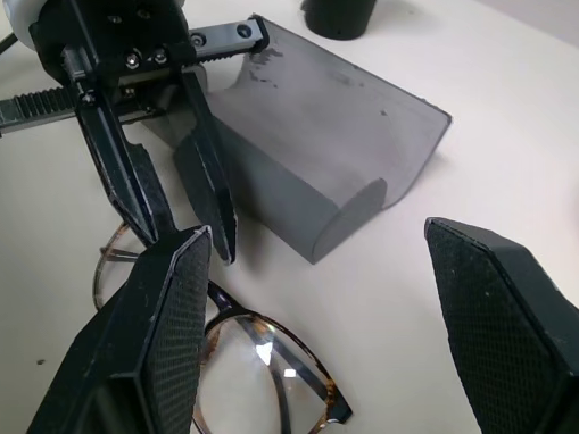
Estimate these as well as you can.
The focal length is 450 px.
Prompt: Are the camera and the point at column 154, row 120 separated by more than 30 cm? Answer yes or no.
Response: No

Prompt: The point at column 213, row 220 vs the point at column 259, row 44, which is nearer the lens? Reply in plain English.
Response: In the comparison between the point at column 213, row 220 and the point at column 259, row 44, the closer to the camera is the point at column 213, row 220.

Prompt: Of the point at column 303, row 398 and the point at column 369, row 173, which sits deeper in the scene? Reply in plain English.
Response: Checking the point at column 303, row 398 against the point at column 369, row 173, the farther from the camera turns out to be the point at column 369, row 173.

